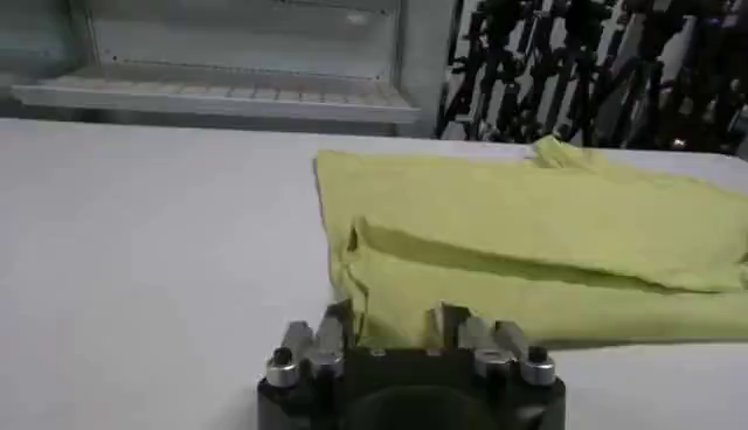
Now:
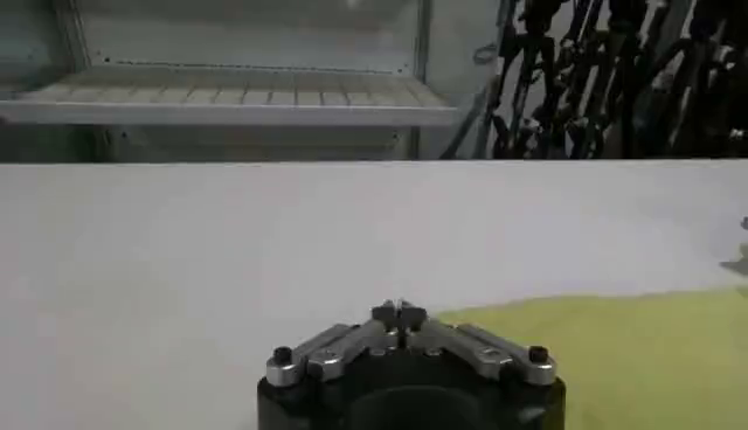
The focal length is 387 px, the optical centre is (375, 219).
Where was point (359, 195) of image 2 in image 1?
[297, 151]
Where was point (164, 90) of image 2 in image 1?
[162, 84]
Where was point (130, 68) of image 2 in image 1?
[135, 65]
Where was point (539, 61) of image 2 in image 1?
[499, 72]
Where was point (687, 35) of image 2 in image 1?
[636, 55]
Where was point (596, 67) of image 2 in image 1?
[553, 79]
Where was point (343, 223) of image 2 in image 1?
[277, 166]
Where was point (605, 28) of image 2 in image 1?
[562, 45]
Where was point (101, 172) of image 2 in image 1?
[100, 128]
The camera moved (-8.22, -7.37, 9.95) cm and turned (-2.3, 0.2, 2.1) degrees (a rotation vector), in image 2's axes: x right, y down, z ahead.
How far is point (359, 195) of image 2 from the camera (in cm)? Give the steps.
In image 1: (297, 151)
Lens distortion: small
Corrected for the turn = (297, 151) rotated by (2.3, -0.2, -2.1) degrees = (292, 138)
Disparity in x = 292 - 359 = -67 px
Pixels from centre = 292 - 375 = -83 px
Depth = (focal length * move right - pixels from centre * move ahead) / disparity = (387 * (-8.22) - (-83) * 9.95) / (-67) = (-3181.14 - (-825.85)) / (-67) = -2355.29 / (-67) = 35.2 cm
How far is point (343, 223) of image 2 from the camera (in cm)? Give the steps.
In image 1: (277, 166)
Lens distortion: small
Corrected for the turn = (277, 166) rotated by (2.3, -0.2, -2.1) degrees = (273, 154)
Disparity in x = 273 - 343 = -70 px
Pixels from centre = 273 - 375 = -102 px
Depth = (focal length * move right - pixels from centre * move ahead) / disparity = (387 * (-8.22) - (-102) * 9.95) / (-70) = (-3181.14 - (-1014.9)) / (-70) = -2166.24 / (-70) = 30.9 cm
